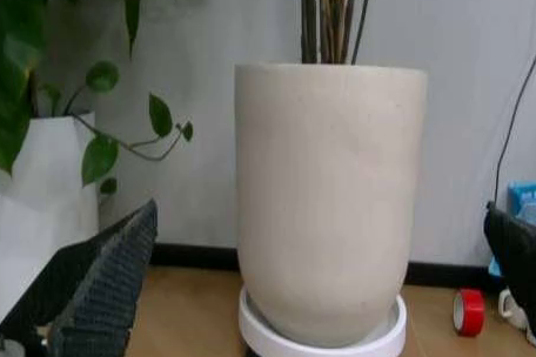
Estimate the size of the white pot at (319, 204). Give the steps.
Actual size: about 35.1 cm
Endpoints: (238, 203), (412, 207)
Apparent size = sqrt((412 - 238)^2 + (207 - 203)^2) = 174 px
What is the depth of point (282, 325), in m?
0.782
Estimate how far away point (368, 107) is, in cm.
65.9
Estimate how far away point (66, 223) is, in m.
0.882
